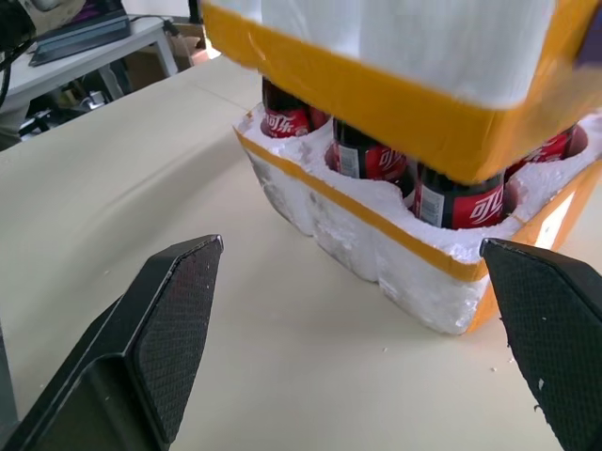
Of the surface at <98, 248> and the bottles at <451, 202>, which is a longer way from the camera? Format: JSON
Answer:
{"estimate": "surface at <98, 248>"}
